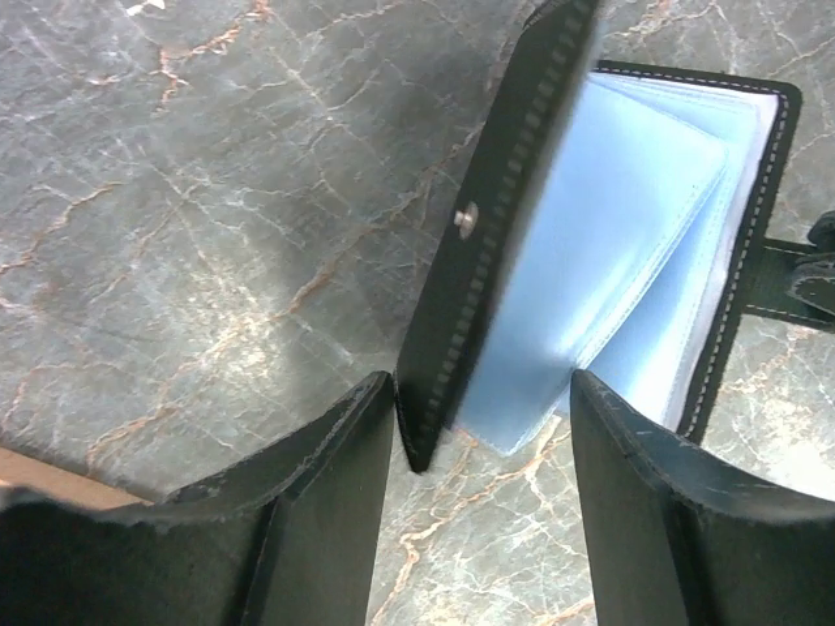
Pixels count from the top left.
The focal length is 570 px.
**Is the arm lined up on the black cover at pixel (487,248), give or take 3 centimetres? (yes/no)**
No.

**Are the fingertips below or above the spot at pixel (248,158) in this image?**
Below.

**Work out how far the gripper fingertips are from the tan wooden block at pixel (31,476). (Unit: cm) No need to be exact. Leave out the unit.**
12

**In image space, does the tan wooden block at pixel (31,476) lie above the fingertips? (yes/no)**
No.

